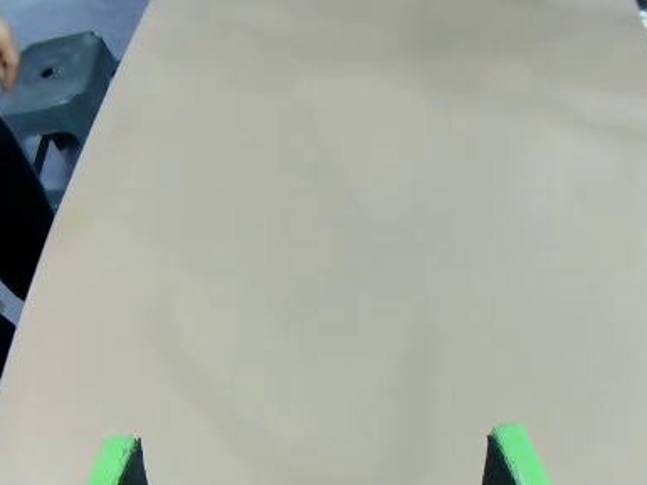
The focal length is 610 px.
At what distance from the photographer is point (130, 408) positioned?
0.437 metres

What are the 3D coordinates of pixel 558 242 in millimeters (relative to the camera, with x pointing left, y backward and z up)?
(-197, -485, 2)

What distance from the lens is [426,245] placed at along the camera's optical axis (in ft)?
1.615

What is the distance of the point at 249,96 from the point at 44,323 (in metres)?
0.293

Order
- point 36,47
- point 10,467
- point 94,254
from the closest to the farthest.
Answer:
point 10,467
point 94,254
point 36,47

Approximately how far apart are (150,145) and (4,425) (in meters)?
0.295

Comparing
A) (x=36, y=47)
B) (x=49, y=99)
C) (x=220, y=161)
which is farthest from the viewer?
(x=36, y=47)

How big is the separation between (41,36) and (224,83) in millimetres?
1947

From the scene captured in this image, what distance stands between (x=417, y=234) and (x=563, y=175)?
15.1cm

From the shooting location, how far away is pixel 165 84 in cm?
61.7

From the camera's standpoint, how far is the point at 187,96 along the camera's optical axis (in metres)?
0.605

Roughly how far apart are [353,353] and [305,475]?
0.098 m

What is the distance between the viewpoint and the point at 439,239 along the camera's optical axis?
49.5 centimetres

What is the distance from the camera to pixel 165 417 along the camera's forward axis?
0.432 m

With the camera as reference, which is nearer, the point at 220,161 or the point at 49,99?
the point at 220,161

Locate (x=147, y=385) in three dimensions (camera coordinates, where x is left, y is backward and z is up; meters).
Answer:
(0.136, -0.446, -0.109)

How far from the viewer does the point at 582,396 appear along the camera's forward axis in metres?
0.416

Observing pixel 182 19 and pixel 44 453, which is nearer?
pixel 44 453

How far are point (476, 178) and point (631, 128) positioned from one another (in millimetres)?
181

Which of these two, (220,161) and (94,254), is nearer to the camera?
(94,254)

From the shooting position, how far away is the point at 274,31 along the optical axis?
649 millimetres

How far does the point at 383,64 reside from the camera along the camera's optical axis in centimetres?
60.7

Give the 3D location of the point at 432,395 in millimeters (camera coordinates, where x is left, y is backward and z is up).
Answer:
(-79, -427, -110)
